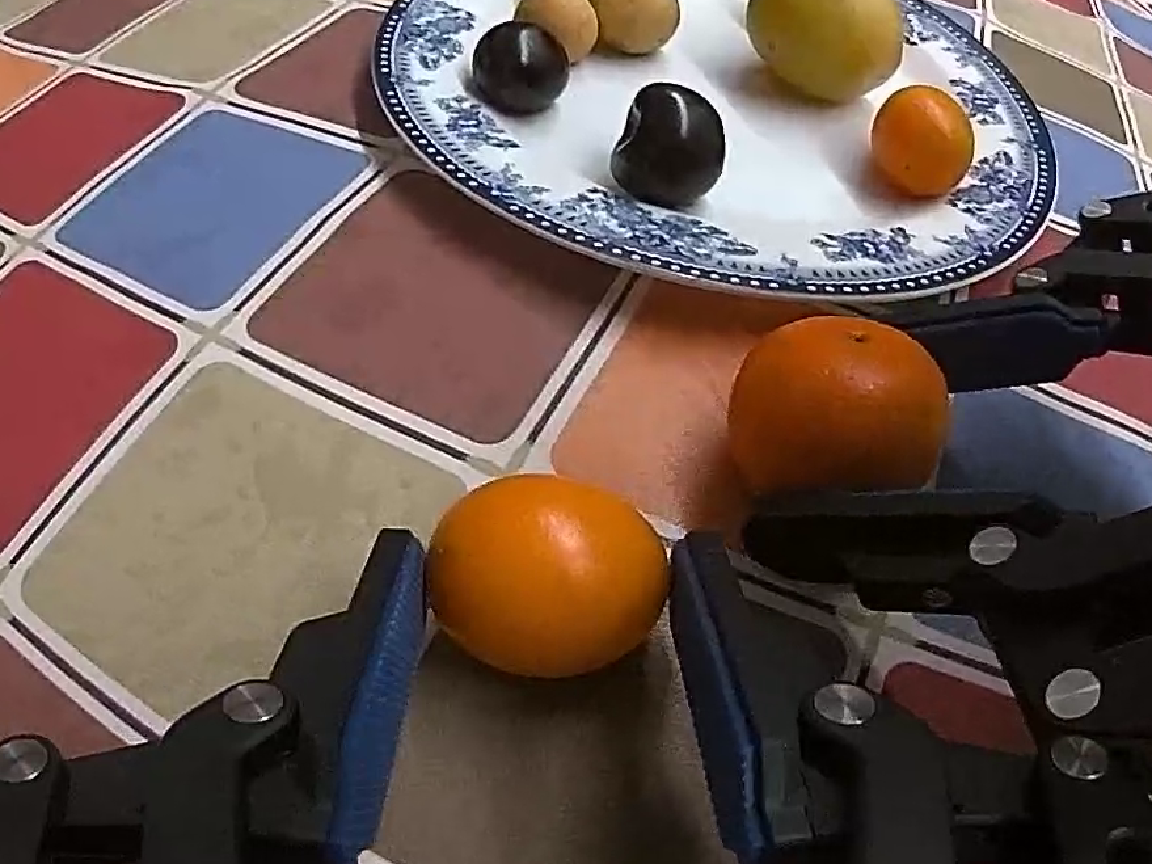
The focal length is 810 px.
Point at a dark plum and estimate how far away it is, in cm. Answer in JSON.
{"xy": [669, 159], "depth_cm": 18.9}
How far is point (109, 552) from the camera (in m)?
0.136
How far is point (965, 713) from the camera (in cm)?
12.3
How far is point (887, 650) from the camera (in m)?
0.132
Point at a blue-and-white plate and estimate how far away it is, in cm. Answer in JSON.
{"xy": [800, 219], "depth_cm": 19.9}
